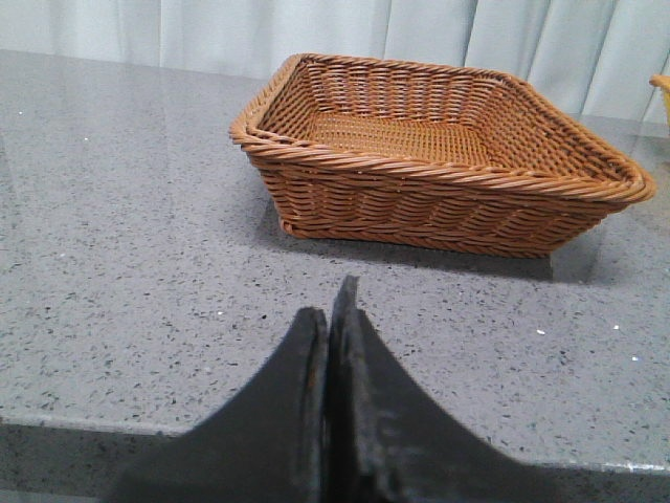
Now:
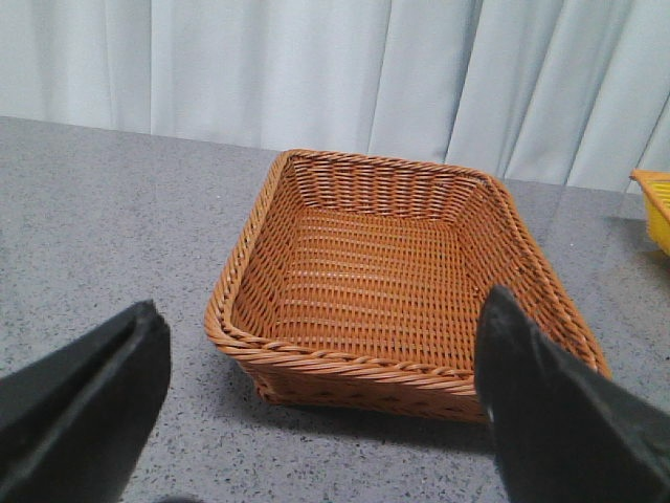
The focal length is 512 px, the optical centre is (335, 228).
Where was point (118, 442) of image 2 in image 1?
on the gripper
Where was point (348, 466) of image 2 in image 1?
[381, 281]
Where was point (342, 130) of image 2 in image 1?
hidden
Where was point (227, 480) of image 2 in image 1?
[257, 285]
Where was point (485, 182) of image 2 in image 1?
[504, 80]
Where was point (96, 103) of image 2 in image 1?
[105, 34]
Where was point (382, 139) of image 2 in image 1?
hidden
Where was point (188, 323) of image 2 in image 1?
[208, 184]
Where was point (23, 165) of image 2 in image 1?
[33, 81]
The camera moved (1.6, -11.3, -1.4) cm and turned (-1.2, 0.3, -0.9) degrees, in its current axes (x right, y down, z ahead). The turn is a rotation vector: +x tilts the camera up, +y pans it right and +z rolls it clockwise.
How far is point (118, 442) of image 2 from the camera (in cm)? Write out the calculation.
Match in image 1: it moves with the camera, so can't triangulate
Estimated depth: about 8.5 cm
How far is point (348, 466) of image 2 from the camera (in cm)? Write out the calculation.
Match in image 1: (381, 281)
Lens distortion: small
Corrected for the turn = (381, 281) rotated by (1.2, -0.3, 0.9) degrees = (377, 271)
Shift in y = 271 - 466 = -195 px
Pixels from centre = 271 - 228 = 43 px
Depth = (focal length * move down - pixels from centre * move ahead) / shift = (512 * (-11.3) - 43 * (-1.4)) / (-195) = (-5785.6 - (-60.2)) / (-195) = -5725.4 / (-195) = 29.4 cm
